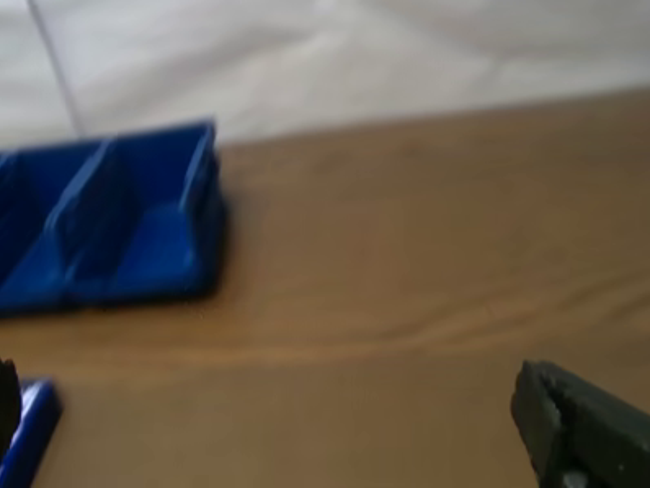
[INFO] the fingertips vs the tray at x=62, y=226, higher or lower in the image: lower
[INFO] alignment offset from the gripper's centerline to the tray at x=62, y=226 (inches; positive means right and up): (-6.0, -4.8)
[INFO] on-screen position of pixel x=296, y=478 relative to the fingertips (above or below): below
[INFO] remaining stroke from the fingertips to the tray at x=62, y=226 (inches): 9.7
